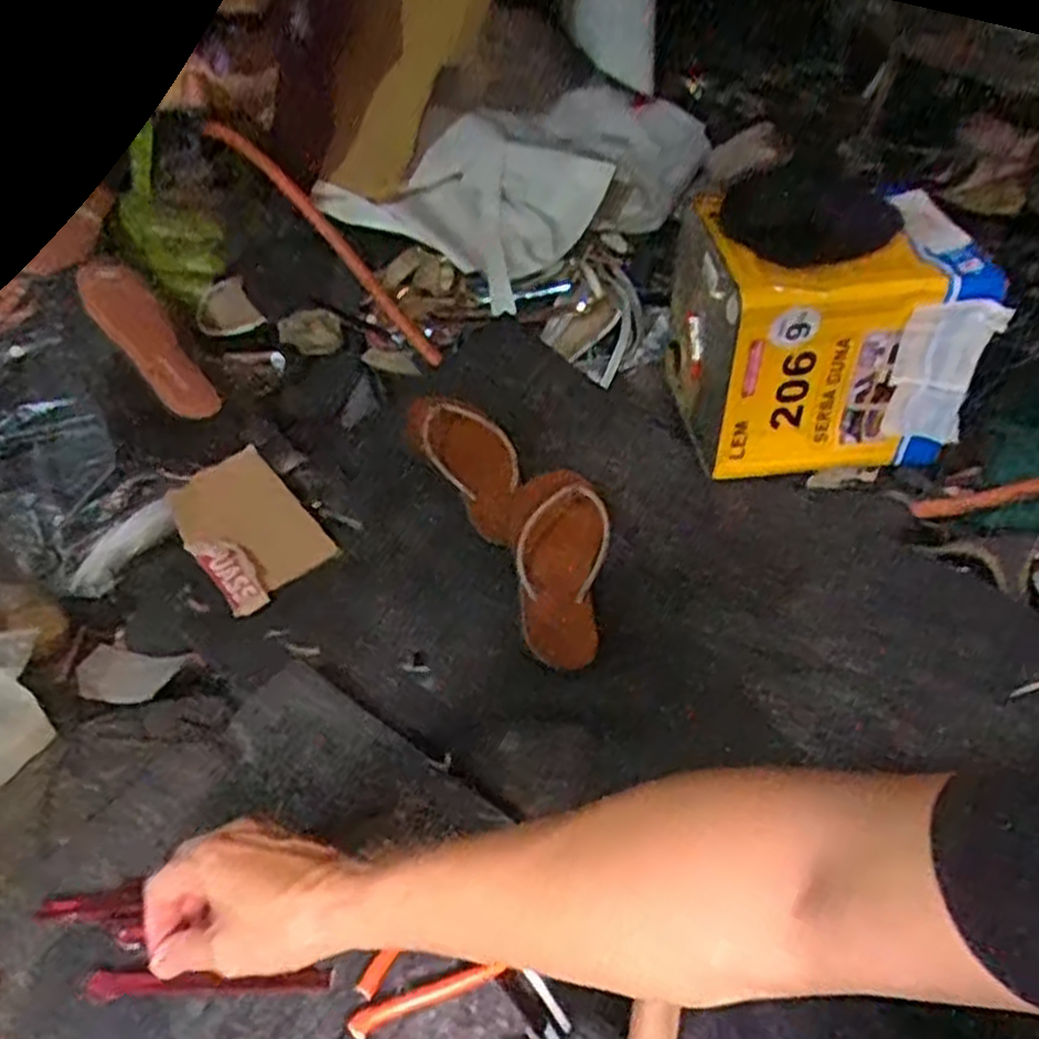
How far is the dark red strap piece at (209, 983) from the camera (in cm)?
53.6
